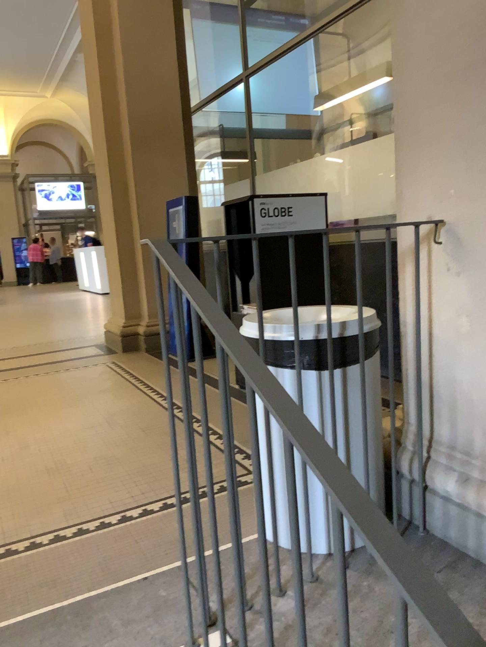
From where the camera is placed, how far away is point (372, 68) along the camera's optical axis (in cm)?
382

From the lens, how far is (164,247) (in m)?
1.19

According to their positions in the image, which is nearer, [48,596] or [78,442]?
[48,596]

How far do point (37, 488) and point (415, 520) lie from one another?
5.05 ft

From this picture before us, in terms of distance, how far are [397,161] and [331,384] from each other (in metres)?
0.77

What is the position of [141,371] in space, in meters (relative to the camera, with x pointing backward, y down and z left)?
(-4.51, 0.42, 0.85)

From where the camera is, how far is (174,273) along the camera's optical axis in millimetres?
1075

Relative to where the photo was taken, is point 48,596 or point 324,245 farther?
point 324,245

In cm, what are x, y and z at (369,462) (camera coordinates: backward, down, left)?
(-170, 44, -39)

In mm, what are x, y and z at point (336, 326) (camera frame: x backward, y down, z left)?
(-1641, 13, -281)

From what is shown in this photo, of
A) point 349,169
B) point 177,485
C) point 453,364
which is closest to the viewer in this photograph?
point 177,485

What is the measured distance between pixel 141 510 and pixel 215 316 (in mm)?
1361

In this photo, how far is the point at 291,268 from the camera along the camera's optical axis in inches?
118

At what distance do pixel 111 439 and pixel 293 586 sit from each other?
6.40 feet

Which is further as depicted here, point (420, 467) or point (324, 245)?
point (324, 245)

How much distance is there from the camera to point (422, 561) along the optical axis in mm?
1594

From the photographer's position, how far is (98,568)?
169 cm

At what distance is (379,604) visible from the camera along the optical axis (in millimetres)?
1462

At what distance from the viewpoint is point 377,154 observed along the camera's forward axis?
3.67 metres

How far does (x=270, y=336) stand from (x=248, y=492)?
0.76 m

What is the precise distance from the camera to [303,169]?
14.5 ft

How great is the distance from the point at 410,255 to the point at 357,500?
1.29 m

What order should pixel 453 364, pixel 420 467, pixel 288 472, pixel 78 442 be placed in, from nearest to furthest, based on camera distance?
pixel 288 472, pixel 453 364, pixel 420 467, pixel 78 442
